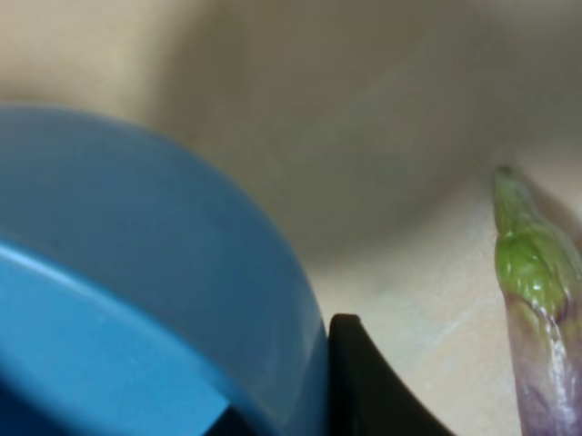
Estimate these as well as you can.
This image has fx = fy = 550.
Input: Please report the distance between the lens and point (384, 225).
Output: approximately 197 millimetres
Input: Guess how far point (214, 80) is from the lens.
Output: approximately 188 millimetres
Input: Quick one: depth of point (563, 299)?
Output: approximately 171 millimetres
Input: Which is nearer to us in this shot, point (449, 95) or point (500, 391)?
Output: point (449, 95)
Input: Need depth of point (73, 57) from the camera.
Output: approximately 194 millimetres
